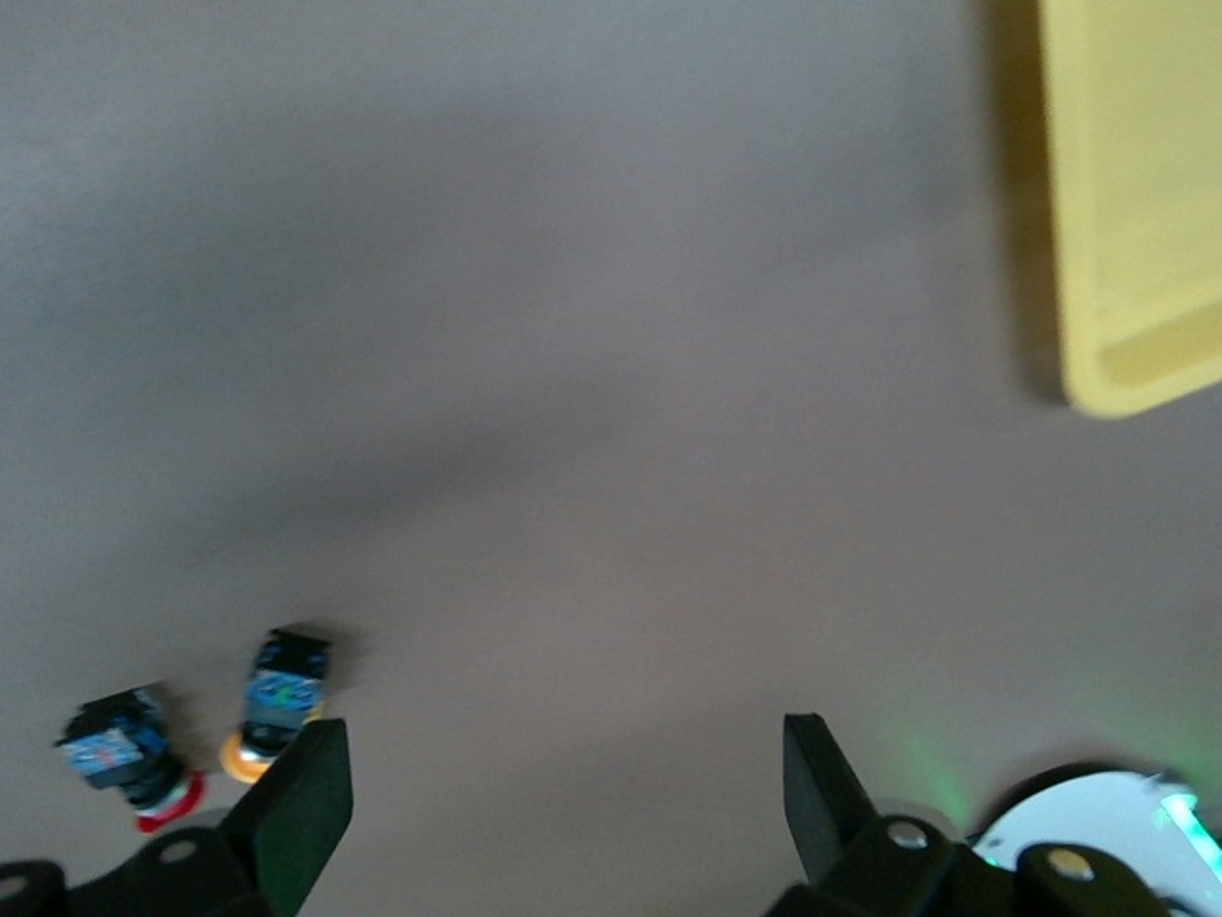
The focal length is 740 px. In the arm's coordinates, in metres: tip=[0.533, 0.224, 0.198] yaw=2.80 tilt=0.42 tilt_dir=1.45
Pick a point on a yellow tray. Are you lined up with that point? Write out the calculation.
Yellow tray: pixel (1131, 65)
Going straight down, the gripper lands at: (542, 371)
Error right in the image ≈ 0.250 m
Error up in the image ≈ 0.120 m
Image right, in the arm's axes = (cos(yaw), sin(yaw)) = (cos(2.80), sin(2.80)) = (-0.942, 0.335)
Image up, in the arm's axes = (-sin(yaw), cos(yaw)) = (-0.335, -0.942)
Move = error right × image right + error up × image up = 0.250 × (-0.942, 0.335) + 0.120 × (-0.335, -0.942) = (-0.276, -0.029) m
Goal = tip + move = (0.533, 0.224) + (-0.276, -0.029) = (0.257, 0.195) m
Length of the move = √((-0.276)² + (-0.029)²) = 0.278 m
Lined up (within 0.02 m)? 0.278 ≥ 0.02, so no
